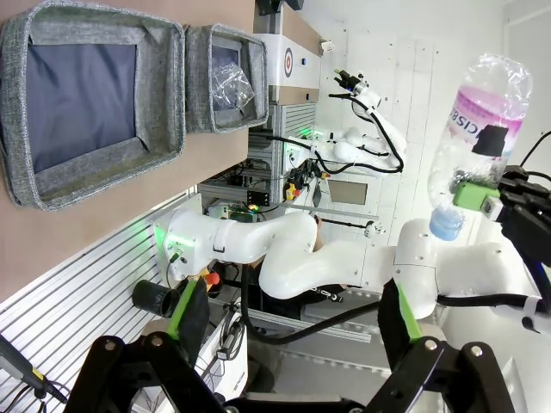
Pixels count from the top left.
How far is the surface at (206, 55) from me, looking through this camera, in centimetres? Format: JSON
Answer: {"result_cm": 51}
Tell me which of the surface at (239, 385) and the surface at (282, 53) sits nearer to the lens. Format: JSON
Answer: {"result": "surface at (239, 385)"}
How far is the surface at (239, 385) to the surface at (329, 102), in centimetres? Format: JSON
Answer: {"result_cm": 272}
